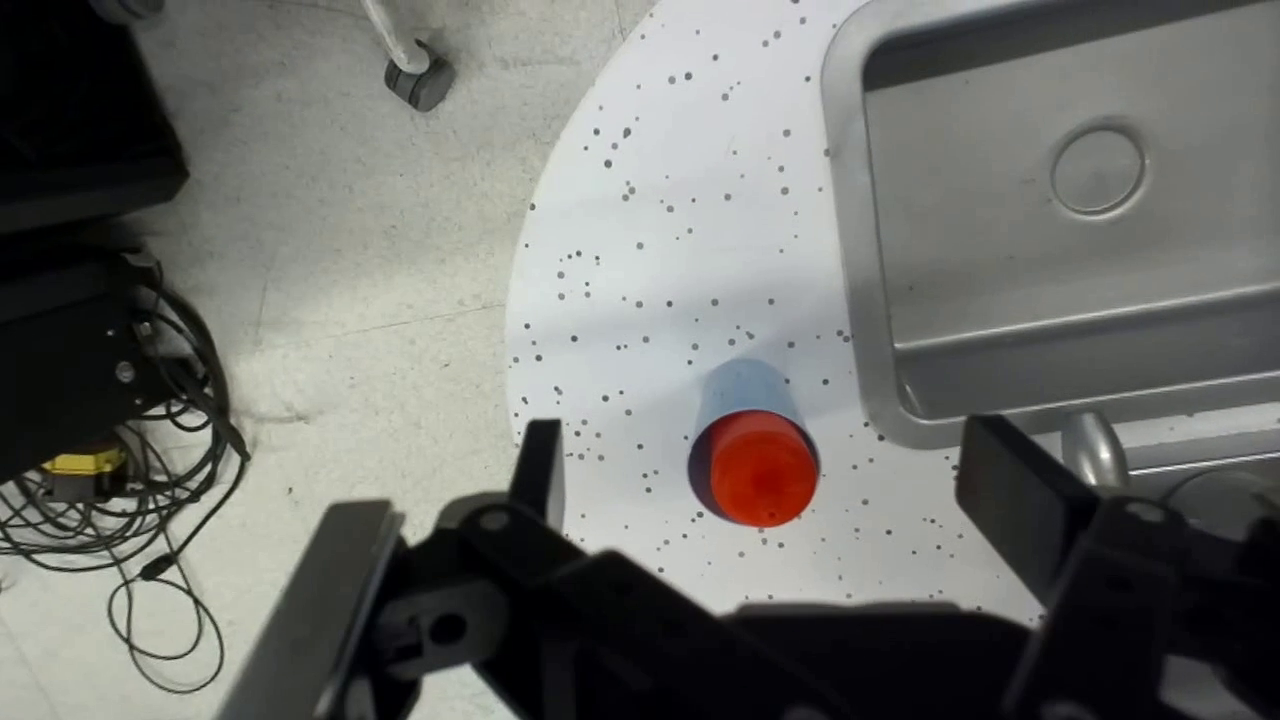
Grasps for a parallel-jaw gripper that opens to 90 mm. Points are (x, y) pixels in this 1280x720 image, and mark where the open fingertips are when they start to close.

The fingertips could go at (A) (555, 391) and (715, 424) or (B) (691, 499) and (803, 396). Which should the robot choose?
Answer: B

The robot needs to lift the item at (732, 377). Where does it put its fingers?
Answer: [[669, 460], [838, 437]]

